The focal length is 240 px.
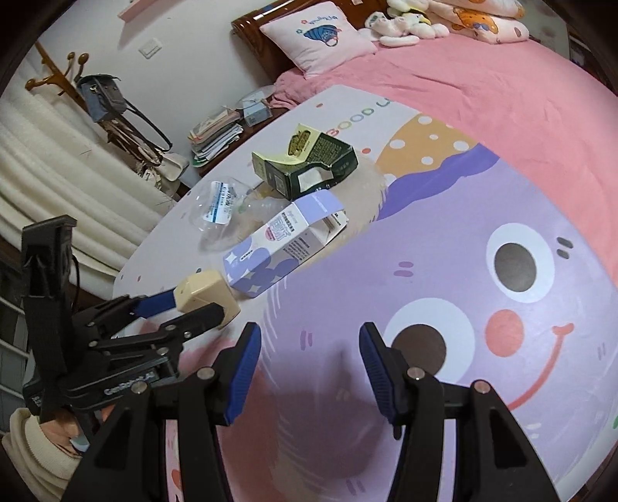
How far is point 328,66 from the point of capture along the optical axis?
2.211 ft

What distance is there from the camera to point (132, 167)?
2.288ft

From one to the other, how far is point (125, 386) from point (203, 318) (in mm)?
80

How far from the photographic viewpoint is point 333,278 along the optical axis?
191 millimetres

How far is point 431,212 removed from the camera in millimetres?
175

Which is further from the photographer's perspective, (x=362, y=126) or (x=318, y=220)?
(x=362, y=126)

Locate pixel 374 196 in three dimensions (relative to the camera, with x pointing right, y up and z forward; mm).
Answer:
(59, 63, 206)

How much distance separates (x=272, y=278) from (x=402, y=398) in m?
0.157

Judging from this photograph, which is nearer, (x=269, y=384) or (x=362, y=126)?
(x=269, y=384)

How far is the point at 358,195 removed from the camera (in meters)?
0.215

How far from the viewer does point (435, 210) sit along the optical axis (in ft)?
0.571

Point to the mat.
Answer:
(502, 216)

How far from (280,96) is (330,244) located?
2.901 feet

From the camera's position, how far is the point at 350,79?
1.910ft

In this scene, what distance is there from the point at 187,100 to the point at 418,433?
1299 mm

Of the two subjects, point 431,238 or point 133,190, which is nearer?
point 431,238

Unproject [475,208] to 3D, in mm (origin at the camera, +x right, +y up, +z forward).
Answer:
(138, 47, 158)

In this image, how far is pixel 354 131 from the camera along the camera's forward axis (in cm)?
25.9
